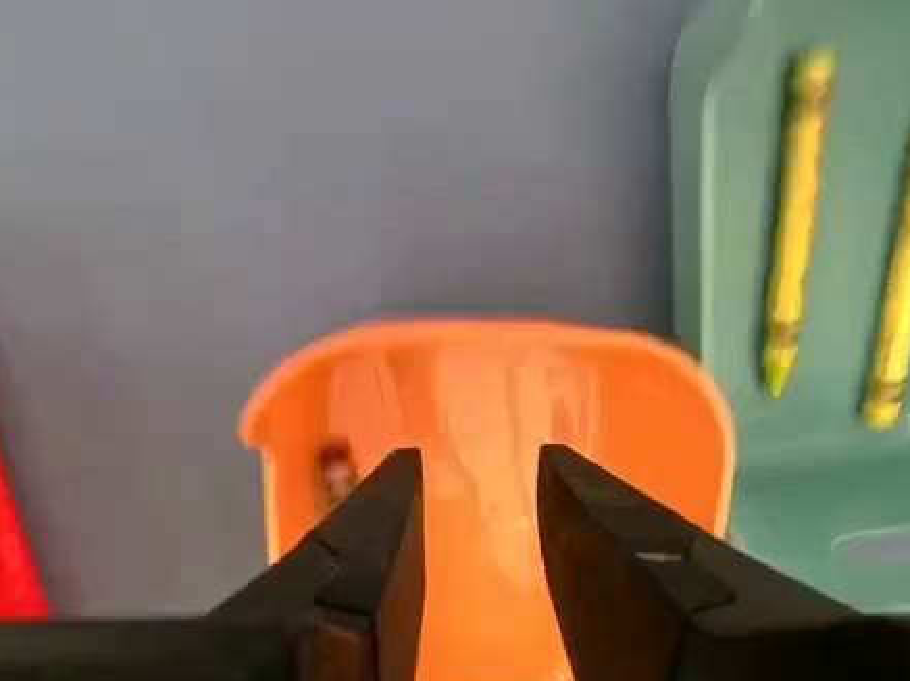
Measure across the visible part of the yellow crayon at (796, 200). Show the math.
Actual size ≈ 8.8 cm
Edge pixels: (773, 394), (815, 50)
Size in the image = √((815 − 773)² + (394 − 50)²) = 347 px
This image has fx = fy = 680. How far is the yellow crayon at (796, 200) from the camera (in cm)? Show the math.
Depth = focal length × actual size / size in the image = 680 × 8.8 / 347 = 17.2 cm
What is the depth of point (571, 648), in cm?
9.0
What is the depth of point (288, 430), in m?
0.167
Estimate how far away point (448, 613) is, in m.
0.213
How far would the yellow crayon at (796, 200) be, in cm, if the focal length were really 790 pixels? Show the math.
Depth = focal length × actual size / size in the image = 790 × 8.8 / 347 = 20.0 cm
